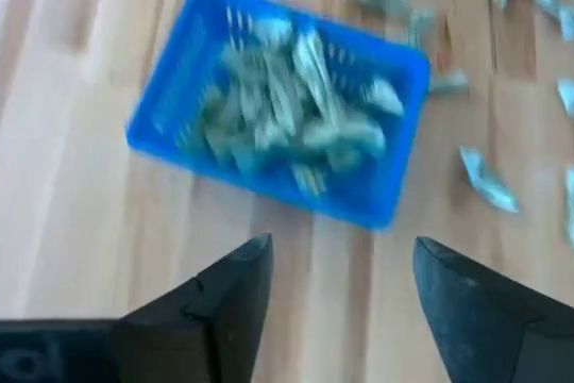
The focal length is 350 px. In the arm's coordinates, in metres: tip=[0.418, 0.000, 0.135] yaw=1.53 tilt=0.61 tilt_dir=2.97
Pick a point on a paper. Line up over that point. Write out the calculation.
Paper: at (488, 185)
Where the gripper would land: (315, 270)
Offset right in the image ~ 0.126 m
Offset up in the image ~ 0.060 m
Image right, in the arm's axes = (cos(yaw), sin(yaw)) = (cos(1.53), sin(1.53)) = (0.041, 0.999)
Image up, in the arm's axes = (-sin(yaw), cos(yaw)) = (-0.999, 0.041)
Move = offset right * image right + offset up * image up = 0.126 * (0.041, 0.999) + 0.060 * (-0.999, 0.041) = (-0.055, 0.128) m
New position = tip + move = (0.418, 0.000) + (-0.055, 0.128) = (0.363, 0.128) m
Length of the move = sqrt((-0.055)**2 + 0.128**2) = 0.139 m
Lined up already (within 0.02 m)? 0.139 >= 0.02, so no
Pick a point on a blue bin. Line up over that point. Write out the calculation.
Blue bin: at (214, 22)
Where the gripper would land: (315, 270)
Offset right in the image ~ -0.069 m
Offset up in the image ~ 0.153 m
Image right, in the arm's axes = (cos(yaw), sin(yaw)) = (cos(1.53), sin(1.53)) = (0.041, 0.999)
Image up, in the arm's axes = (-sin(yaw), cos(yaw)) = (-0.999, 0.041)
Move = offset right * image right + offset up * image up = -0.069 * (0.041, 0.999) + 0.153 * (-0.999, 0.041) = (-0.156, -0.063) m
New position = tip + move = (0.418, 0.000) + (-0.156, -0.063) = (0.262, -0.063) m
Length of the move = sqrt((-0.156)**2 + (-0.063)**2) = 0.168 m
Lined up already (within 0.02 m)? 0.168 >= 0.02, so no
